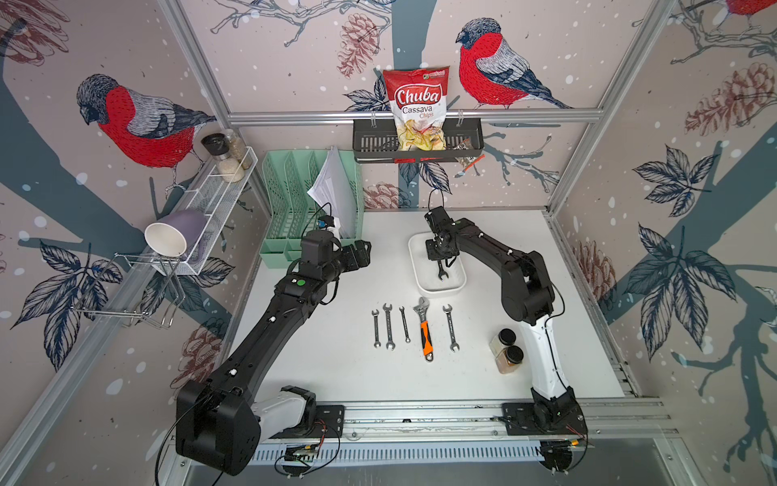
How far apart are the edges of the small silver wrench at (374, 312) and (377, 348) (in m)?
0.109
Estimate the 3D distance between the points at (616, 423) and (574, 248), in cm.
59.2
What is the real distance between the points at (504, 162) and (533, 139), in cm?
12.7
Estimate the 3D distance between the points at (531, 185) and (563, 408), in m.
0.843
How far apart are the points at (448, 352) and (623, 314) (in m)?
0.554
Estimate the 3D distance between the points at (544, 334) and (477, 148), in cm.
57.9
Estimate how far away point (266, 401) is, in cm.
55.4
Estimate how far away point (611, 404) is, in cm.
78.1
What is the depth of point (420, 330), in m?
0.900
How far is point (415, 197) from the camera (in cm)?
124.8
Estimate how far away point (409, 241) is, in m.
1.050
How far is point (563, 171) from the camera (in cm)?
113.9
